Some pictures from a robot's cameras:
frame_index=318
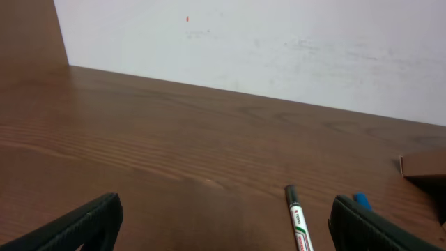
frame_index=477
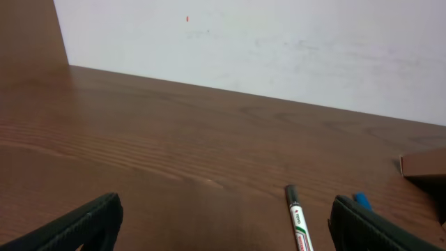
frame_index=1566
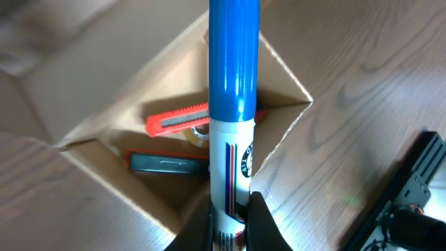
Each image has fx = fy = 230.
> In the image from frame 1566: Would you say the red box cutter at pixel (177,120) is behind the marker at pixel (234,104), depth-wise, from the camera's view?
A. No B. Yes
B
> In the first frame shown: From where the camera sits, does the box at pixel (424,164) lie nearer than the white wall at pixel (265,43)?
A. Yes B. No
A
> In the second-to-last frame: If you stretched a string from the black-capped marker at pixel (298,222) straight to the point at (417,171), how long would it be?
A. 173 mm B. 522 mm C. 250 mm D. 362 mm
C
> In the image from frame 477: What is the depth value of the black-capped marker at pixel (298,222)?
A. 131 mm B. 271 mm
B
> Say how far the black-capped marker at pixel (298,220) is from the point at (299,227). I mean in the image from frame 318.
10 mm
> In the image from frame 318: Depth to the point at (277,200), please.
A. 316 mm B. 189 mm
A
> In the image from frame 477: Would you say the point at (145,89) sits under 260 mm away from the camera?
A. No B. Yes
A
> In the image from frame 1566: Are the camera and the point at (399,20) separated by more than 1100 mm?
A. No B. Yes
A
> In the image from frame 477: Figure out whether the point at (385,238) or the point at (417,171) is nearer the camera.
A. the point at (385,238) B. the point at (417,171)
A
